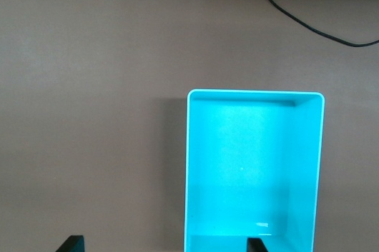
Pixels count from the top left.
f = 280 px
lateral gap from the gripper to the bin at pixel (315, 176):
0.244 m to the right
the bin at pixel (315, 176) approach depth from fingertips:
0.324 m
